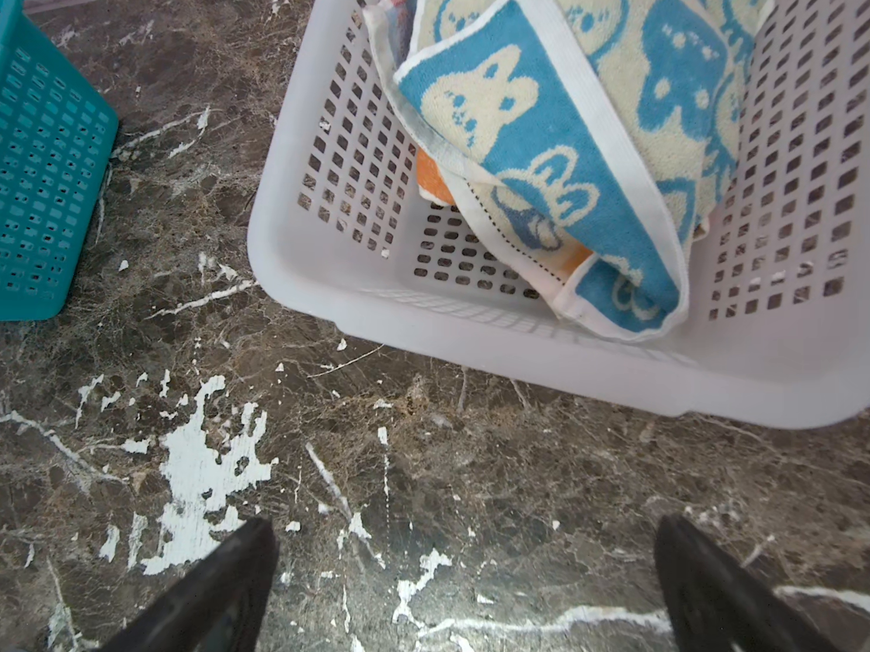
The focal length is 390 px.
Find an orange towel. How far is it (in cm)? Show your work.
Pixel: (431, 178)
Endpoints: (416, 152), (441, 203)
Size in pixels = sqrt((441 - 416)**2 + (203 - 152)**2) = 57 px
Real size ~ 3.9 cm
Depth = focal length * real size / size in pixels = 390 * 3.9 / 57 = 26.7 cm
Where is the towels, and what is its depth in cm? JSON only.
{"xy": [663, 84], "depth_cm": 18.8}
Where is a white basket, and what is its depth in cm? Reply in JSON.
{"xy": [572, 381], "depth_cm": 15.0}
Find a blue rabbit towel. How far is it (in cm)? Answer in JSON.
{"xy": [542, 145], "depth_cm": 20.5}
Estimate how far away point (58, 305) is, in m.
0.344
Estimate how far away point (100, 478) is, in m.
0.313
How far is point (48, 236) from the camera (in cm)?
33.0
